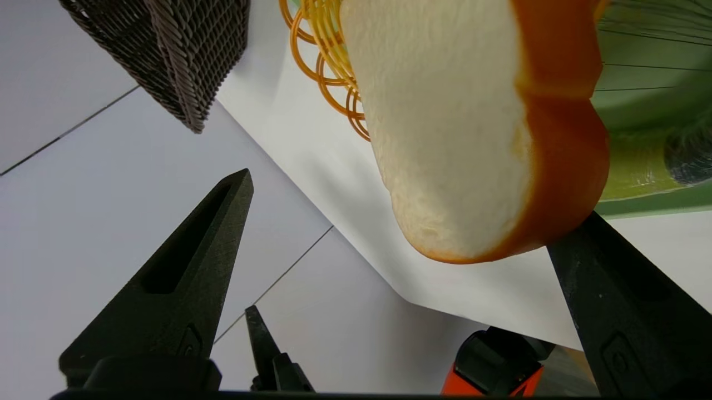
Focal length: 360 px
Report the depth value at the spot at (x=164, y=339). I need it in centimetres. Digits only. -> 6.4
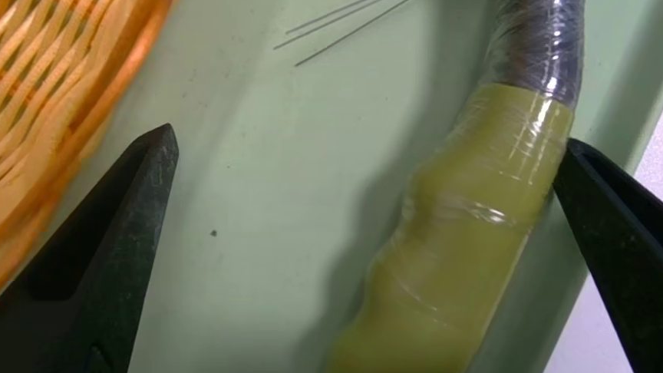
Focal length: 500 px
Report the depth value at the brush handle located at (x=450, y=248). I need it in centimetres. Digits only. -> 10.0
